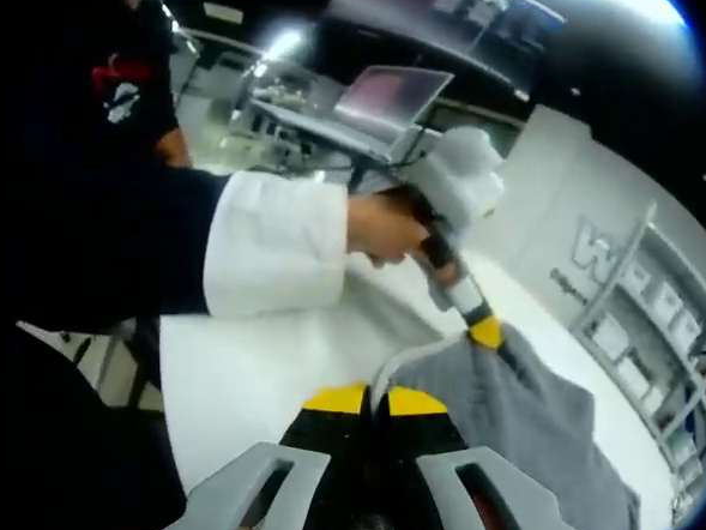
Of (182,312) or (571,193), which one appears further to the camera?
(571,193)

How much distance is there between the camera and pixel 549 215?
2.05m

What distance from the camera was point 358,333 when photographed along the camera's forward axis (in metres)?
0.19

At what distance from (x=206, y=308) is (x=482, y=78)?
2.104 feet

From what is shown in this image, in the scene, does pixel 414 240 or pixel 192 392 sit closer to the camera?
pixel 192 392

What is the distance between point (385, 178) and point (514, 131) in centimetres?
221.8

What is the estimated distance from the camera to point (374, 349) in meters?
0.19

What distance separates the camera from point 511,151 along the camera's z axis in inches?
86.60

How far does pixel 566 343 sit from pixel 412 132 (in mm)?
4377

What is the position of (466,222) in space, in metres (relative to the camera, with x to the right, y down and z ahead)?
(0.086, -0.033, 0.179)

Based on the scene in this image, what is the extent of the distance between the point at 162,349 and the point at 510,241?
275.9cm

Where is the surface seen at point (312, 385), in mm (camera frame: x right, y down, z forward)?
(-24, 69, 133)

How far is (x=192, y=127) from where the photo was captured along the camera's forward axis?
254.9cm

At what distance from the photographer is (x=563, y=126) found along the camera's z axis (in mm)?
1704

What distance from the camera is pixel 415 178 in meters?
0.19

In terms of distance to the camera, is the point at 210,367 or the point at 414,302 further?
the point at 414,302

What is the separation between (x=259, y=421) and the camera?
0.324 ft

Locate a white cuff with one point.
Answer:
[273,245]
